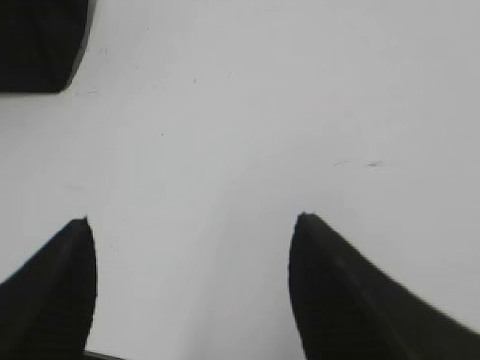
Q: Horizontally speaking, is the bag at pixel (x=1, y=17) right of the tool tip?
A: No.
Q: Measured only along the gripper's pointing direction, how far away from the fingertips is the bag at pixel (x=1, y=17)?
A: About 28.9 centimetres.
